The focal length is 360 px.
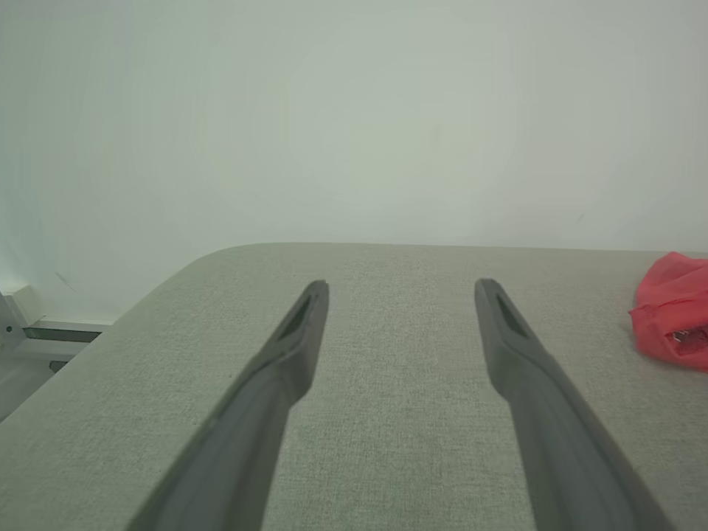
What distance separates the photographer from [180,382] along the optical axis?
29.0 cm

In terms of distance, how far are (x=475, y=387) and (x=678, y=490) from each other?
0.427 ft

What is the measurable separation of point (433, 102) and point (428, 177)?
0.389ft

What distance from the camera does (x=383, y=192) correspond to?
2.105 feet

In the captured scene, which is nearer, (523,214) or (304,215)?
(523,214)

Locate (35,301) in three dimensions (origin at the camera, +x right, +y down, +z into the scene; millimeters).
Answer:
(-729, 83, 870)

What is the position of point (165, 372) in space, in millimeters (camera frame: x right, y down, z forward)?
(-154, 87, 305)

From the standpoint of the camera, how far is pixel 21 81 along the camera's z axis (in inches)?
26.51

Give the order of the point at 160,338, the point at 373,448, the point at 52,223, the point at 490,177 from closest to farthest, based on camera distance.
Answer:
the point at 373,448
the point at 160,338
the point at 490,177
the point at 52,223

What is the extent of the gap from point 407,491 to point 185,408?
0.553 feet

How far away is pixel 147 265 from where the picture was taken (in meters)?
0.785

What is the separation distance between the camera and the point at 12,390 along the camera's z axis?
79.2 centimetres

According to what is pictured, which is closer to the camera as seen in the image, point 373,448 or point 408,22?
point 373,448

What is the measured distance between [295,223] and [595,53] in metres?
0.565

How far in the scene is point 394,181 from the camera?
63.1cm

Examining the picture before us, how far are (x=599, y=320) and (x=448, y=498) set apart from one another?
219 mm

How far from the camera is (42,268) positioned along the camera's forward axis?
2.736 ft

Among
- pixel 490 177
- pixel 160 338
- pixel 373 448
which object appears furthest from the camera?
pixel 490 177

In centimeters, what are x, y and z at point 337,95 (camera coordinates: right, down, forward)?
(-2.6, -27.6, 59.3)

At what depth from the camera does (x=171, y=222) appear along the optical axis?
73.5cm

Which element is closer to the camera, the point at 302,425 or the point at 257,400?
the point at 257,400

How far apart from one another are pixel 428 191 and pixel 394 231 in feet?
0.315

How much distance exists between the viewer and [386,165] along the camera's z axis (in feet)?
2.039
